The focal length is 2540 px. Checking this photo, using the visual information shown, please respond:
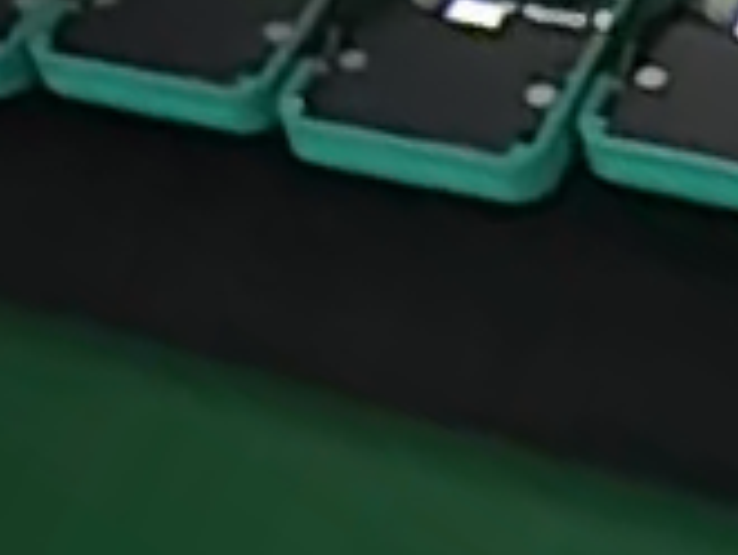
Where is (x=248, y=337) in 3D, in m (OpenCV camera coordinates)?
(-0.047, 0.023, 0.990)

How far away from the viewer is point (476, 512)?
1.057 meters

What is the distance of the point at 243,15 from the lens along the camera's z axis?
71.0 centimetres

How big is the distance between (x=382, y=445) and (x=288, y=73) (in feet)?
1.342

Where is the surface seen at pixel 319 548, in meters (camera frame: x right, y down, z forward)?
(-0.020, 0.110, 1.041)

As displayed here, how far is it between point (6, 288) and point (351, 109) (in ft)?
0.920

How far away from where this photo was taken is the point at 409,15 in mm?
683

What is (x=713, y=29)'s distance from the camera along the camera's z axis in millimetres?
662

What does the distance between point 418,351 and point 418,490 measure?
0.256 ft

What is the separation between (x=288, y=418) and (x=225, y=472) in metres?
0.033

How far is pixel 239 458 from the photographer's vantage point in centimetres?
102.5

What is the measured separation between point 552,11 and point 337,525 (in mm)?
418

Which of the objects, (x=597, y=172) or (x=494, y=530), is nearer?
(x=597, y=172)

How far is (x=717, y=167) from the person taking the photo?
0.623 m

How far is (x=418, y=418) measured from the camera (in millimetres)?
1042

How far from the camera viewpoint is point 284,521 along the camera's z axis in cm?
103.2

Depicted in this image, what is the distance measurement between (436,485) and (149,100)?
408 millimetres

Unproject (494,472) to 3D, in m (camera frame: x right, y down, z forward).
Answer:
(0.051, 0.080, 1.043)

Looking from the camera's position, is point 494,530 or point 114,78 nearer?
point 114,78

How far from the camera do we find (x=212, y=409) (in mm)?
1005
